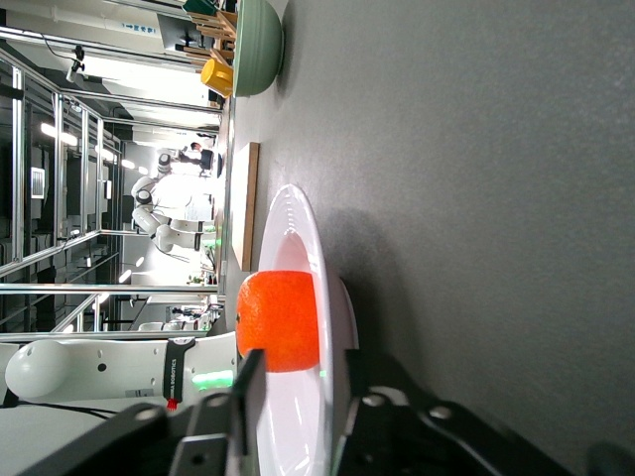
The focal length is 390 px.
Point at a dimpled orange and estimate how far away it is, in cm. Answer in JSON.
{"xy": [276, 319], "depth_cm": 20.4}
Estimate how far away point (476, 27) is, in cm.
13.1
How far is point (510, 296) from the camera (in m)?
0.111
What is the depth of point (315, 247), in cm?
16.8
